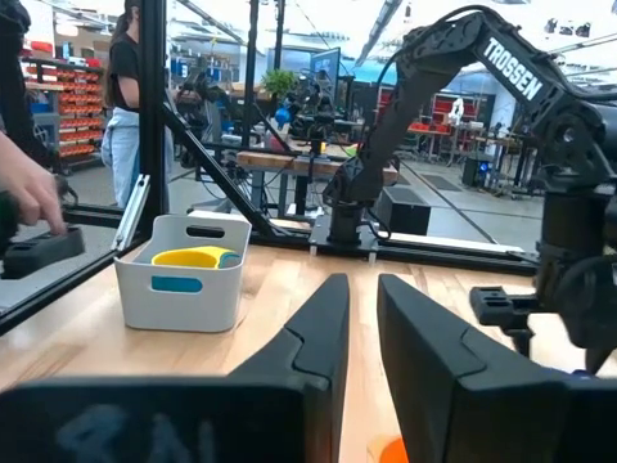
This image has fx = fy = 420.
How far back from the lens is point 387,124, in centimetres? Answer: Around 62.3 centimeters.
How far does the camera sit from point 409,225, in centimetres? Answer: The camera is 244.6 centimeters from point 409,225.
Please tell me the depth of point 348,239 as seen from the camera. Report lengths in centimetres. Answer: I'd say 73.7 centimeters.
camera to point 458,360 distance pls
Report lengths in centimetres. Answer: The camera is 6.5 centimeters from point 458,360.
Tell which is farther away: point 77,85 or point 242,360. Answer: It would be point 77,85.
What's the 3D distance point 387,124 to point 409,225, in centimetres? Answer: 189.0 centimeters or so.
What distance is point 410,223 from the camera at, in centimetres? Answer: I'd estimate 244.2 centimeters.
